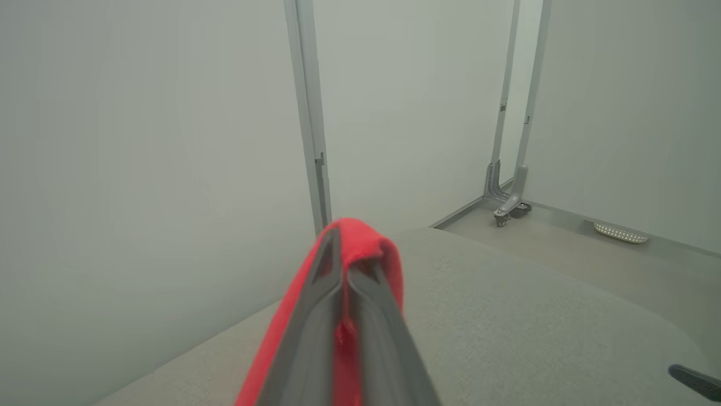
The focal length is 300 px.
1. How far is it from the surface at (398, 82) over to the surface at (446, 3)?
Just about 303 mm.
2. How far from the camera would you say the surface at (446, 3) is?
940 mm or so.
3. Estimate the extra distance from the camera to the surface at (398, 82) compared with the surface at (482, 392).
576 mm, approximately.
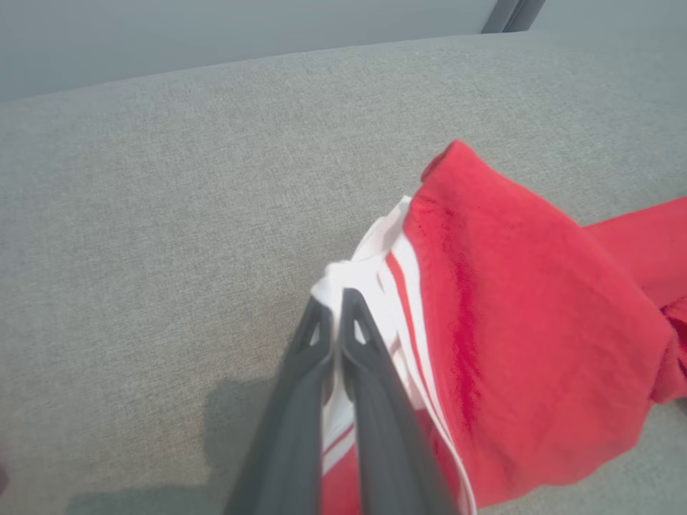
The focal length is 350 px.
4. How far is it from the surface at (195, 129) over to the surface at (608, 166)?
Just about 341 mm.
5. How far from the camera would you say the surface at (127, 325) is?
165 mm or so.
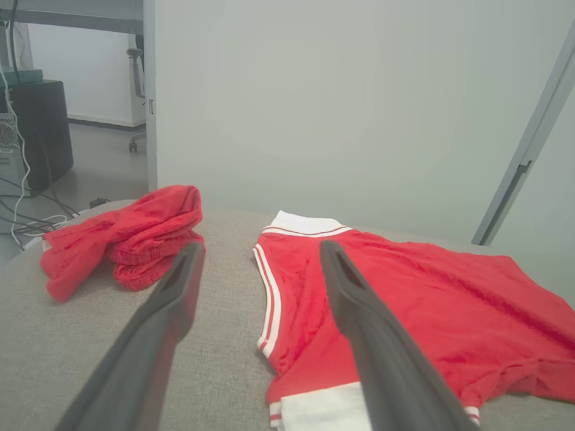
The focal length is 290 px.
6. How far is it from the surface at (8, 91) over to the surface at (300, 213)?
Just about 1220 mm.
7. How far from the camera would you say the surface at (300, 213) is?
894 mm or so.
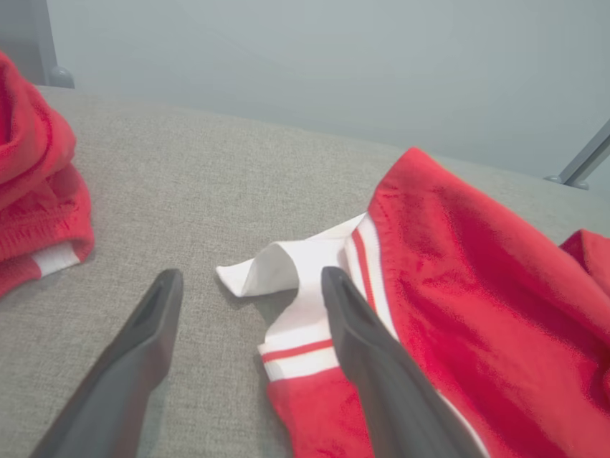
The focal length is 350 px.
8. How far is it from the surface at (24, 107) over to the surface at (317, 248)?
Just about 117 mm.
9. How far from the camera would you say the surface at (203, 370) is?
142 mm or so.
